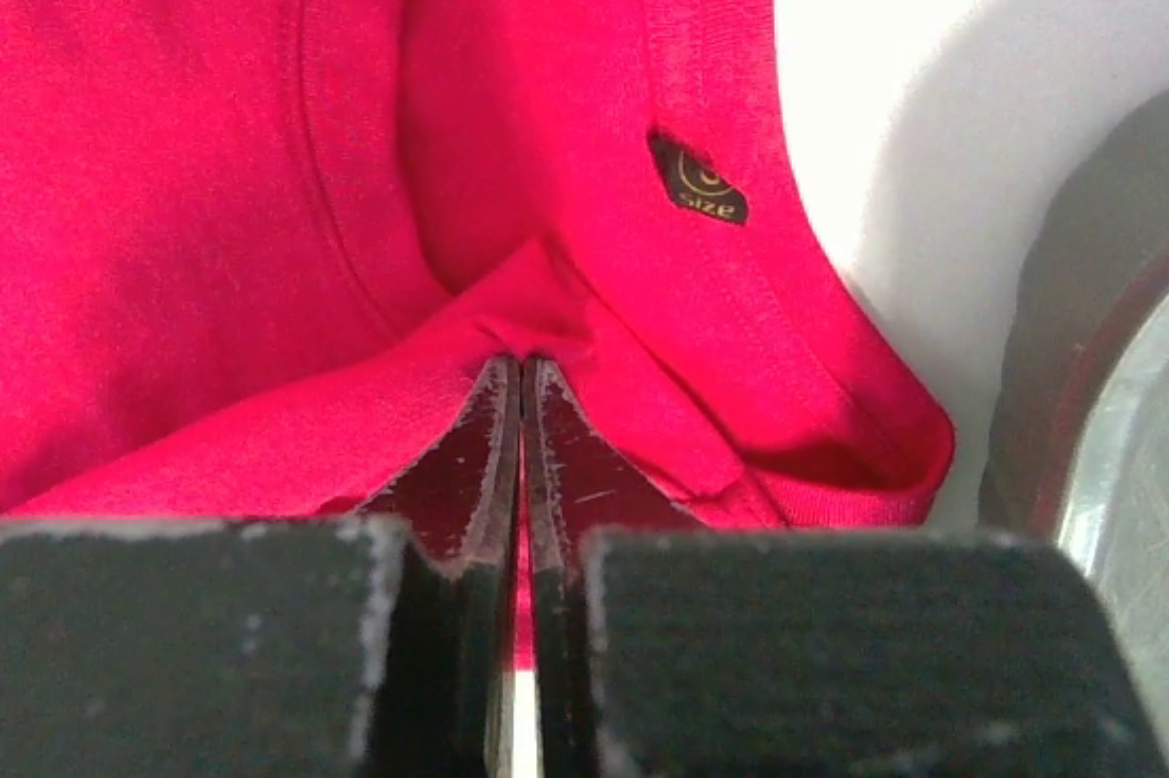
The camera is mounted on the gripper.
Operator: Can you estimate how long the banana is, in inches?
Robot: Not in this picture.
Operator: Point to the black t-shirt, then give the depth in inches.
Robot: Black t-shirt not visible.
